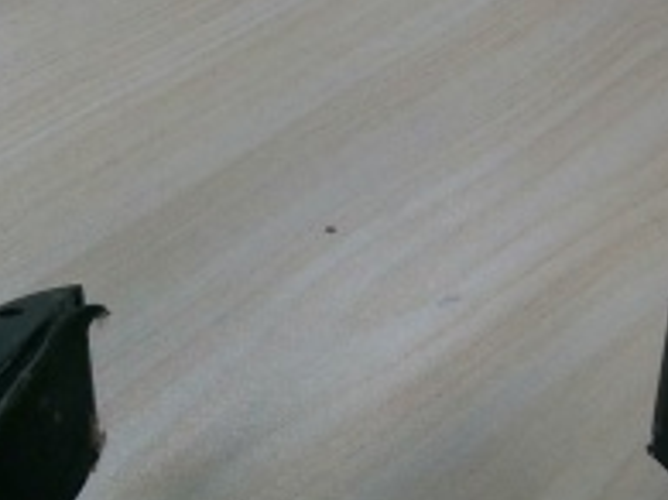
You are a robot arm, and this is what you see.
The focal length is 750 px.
Out of the spot at <649, 460> and the spot at <258, 128>, which one is the farther away?
The spot at <258, 128>
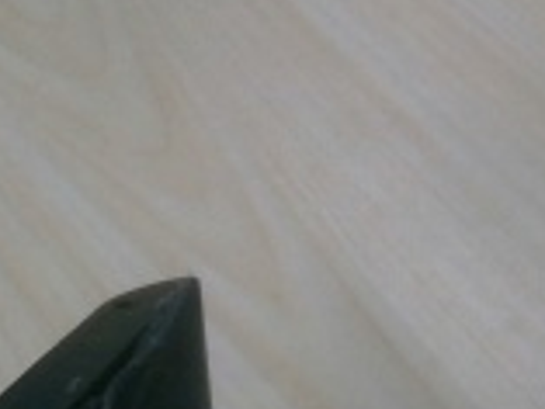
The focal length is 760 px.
Out of the spot at <95, 251> and the spot at <345, 362>, which one is the farther away?
The spot at <95, 251>
